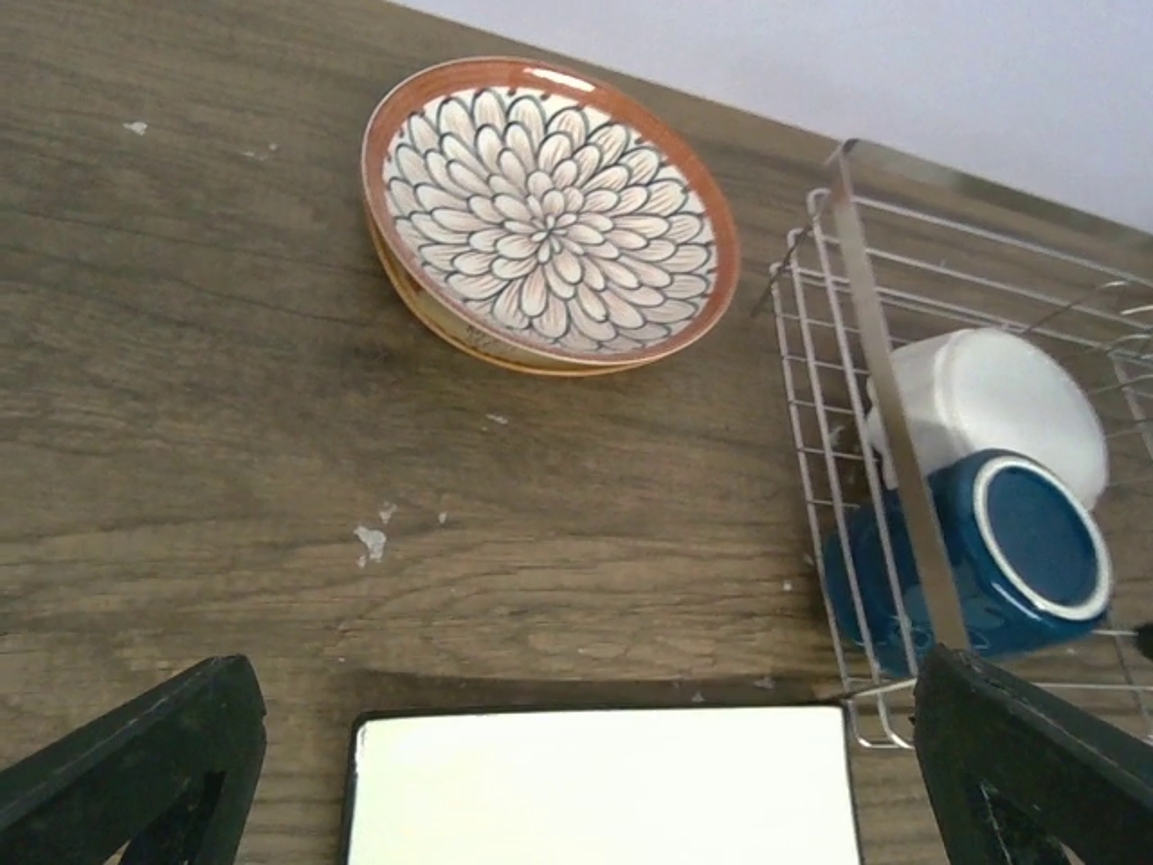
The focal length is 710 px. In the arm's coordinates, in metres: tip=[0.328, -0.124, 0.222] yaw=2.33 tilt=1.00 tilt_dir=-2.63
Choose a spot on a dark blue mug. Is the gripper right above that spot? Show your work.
Dark blue mug: at (1022, 541)
Where the gripper would land: (402, 783)
Error right in the picture ≈ 0.224 m
Error up in the picture ≈ 0.085 m
Picture right, in the arm's axes = (cos(yaw), sin(yaw)) = (cos(2.33), sin(2.33)) = (-0.688, 0.725)
Picture up, in the arm's axes = (-sin(yaw), cos(yaw)) = (-0.725, -0.688)
Move = error right · picture right + error up · picture up = 0.224 · (-0.688, 0.725) + 0.085 · (-0.725, -0.688) = (-0.216, 0.104) m
New position = tip + move = (0.328, -0.124) + (-0.216, 0.104) = (0.112, -0.020) m
Distance to move = √((-0.216)² + 0.104²) = 0.240 m
Lined up (within 0.02 m)? 0.240 ≥ 0.02, so no
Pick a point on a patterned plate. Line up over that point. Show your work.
Patterned plate: at (543, 206)
Where the gripper would land: (402, 783)
Error right in the picture ≈ 0.043 m
Error up in the picture ≈ 0.294 m
Picture right, in the arm's axes = (cos(yaw), sin(yaw)) = (cos(2.33), sin(2.33)) = (-0.688, 0.725)
Picture up, in the arm's axes = (-sin(yaw), cos(yaw)) = (-0.725, -0.688)
Move = error right · picture right + error up · picture up = 0.043 · (-0.688, 0.725) + 0.294 · (-0.725, -0.688) = (-0.243, -0.171) m
New position = tip + move = (0.328, -0.124) + (-0.243, -0.171) = (0.085, -0.295) m
Distance to move = √((-0.243)² + (-0.171)²) = 0.297 m
Already lined up (within 0.02 m)? 0.297 ≥ 0.02, so no
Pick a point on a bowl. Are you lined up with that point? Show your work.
Bowl: at (982, 388)
Where the gripper would land: (402, 783)
Error right in the picture ≈ 0.286 m
Error up in the picture ≈ 0.196 m
Picture right, in the arm's axes = (cos(yaw), sin(yaw)) = (cos(2.33), sin(2.33)) = (-0.688, 0.725)
Picture up, in the arm's axes = (-sin(yaw), cos(yaw)) = (-0.725, -0.688)
Move = error right · picture right + error up · picture up = 0.286 · (-0.688, 0.725) + 0.196 · (-0.725, -0.688) = (-0.339, 0.073) m
New position = tip + move = (0.328, -0.124) + (-0.339, 0.073) = (-0.011, -0.051) m
Distance to move = √((-0.339)² + 0.073²) = 0.347 m
Lined up (within 0.02 m)? 0.347 ≥ 0.02, so no
